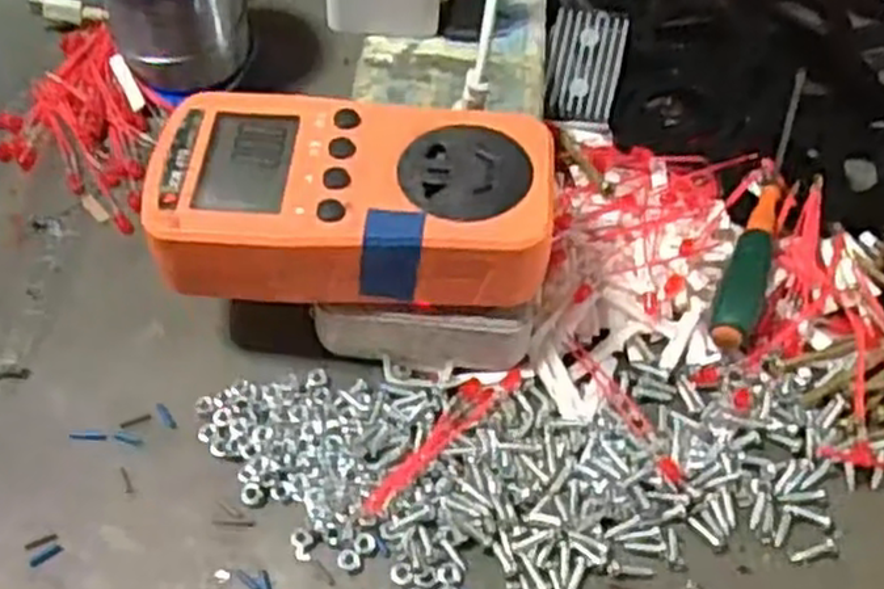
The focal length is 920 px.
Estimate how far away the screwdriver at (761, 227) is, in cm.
35.2
